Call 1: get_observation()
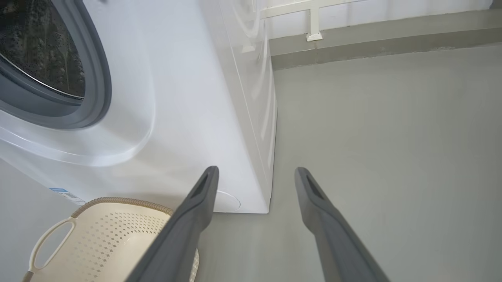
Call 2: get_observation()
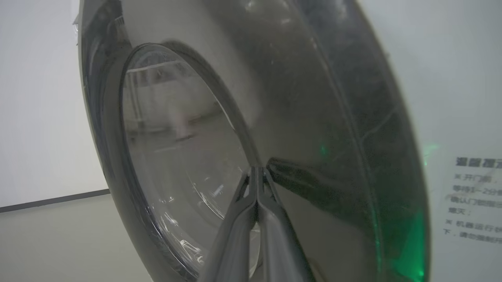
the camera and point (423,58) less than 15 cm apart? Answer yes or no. yes
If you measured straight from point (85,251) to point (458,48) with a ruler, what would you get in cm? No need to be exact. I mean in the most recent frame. 112 cm
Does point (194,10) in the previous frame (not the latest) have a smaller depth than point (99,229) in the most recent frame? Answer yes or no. yes
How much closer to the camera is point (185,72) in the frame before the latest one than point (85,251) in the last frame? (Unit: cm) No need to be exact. 55 cm
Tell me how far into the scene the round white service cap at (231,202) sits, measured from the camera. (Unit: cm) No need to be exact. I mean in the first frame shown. 38 cm
